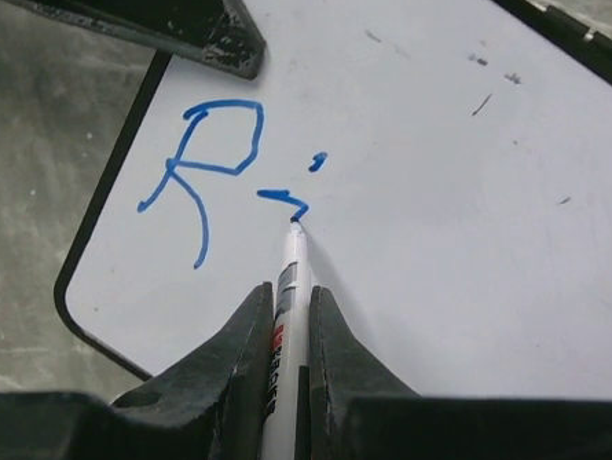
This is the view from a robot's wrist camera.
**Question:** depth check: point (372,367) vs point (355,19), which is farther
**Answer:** point (355,19)

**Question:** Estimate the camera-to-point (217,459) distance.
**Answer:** 6.6 centimeters

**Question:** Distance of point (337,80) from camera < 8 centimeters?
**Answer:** no

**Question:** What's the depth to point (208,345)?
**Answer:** 10.4 centimeters

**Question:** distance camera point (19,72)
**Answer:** 31.8 centimeters

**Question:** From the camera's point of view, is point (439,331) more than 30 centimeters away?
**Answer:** no

